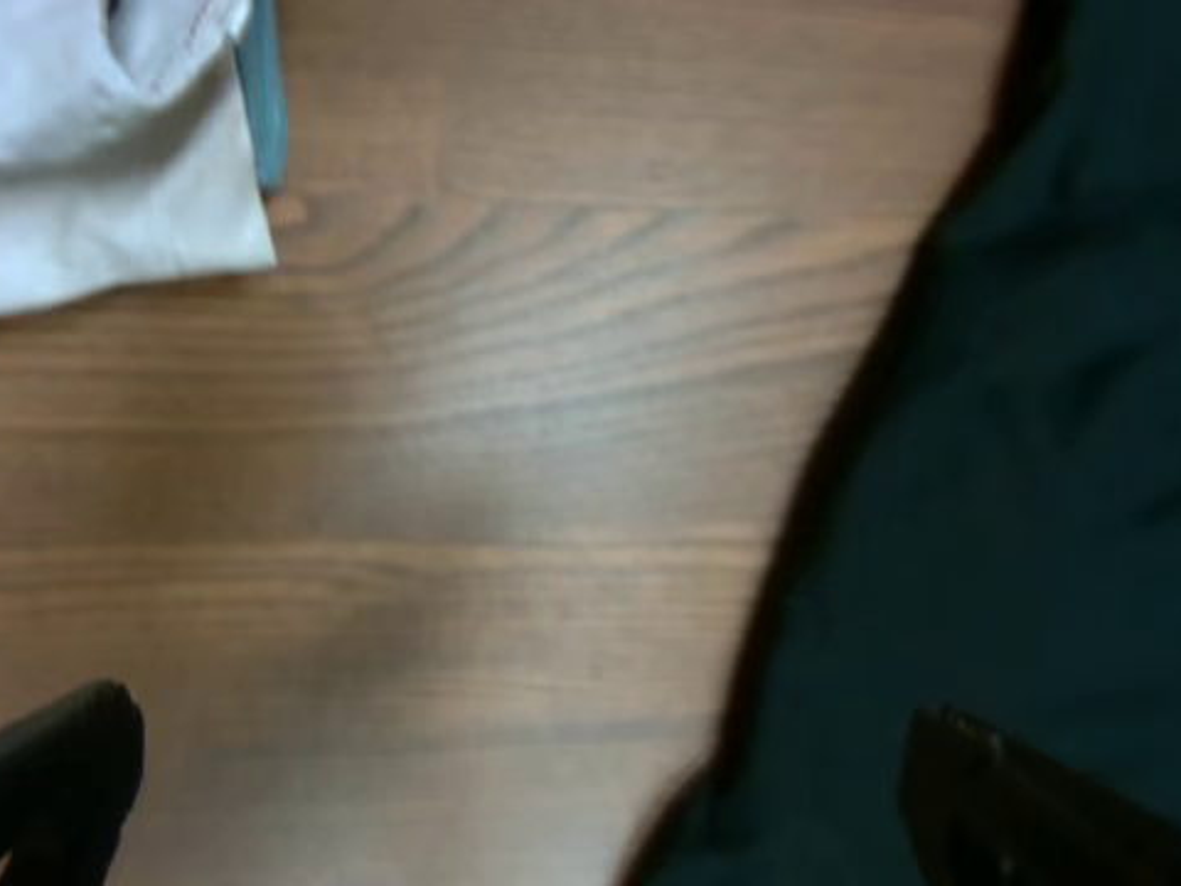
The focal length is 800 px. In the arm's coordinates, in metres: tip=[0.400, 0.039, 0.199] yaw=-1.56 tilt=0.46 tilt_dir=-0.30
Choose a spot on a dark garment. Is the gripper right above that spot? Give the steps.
Dark garment: at (1041, 574)
Where the gripper would land: (443, 528)
Error right in the image ≈ 0.244 m
Error up in the image ≈ -0.022 m
Image right, in the arm's axes = (cos(yaw), sin(yaw)) = (cos(-1.56), sin(-1.56)) = (0.011, -1.000)
Image up, in the arm's axes = (-sin(yaw), cos(yaw)) = (1.000, 0.011)
Move = error right · image right + error up · image up = 0.244 · (0.011, -1.000) + (-0.022) · (1.000, 0.011) = (-0.019, -0.244) m
Target = tip + move = (0.400, 0.039) + (-0.019, -0.244) = (0.381, -0.205) m
Distance to move = √((-0.019)² + (-0.244)²) = 0.245 m
Lined up (within 0.02 m)? 0.245 ≥ 0.02, so no
